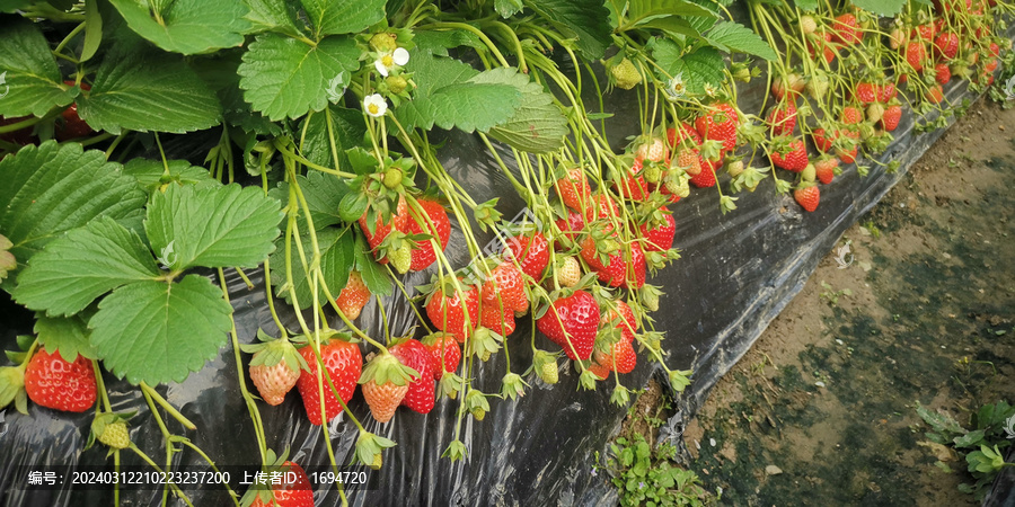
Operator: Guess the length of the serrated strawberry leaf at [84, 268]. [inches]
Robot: Approx. 2.3 in.
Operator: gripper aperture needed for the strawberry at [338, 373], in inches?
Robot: Approx. 1.4 in.
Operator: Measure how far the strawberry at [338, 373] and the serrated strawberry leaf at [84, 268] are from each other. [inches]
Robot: Approx. 5.3 in.
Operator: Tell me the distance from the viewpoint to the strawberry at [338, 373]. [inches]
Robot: Approx. 16.2 in.
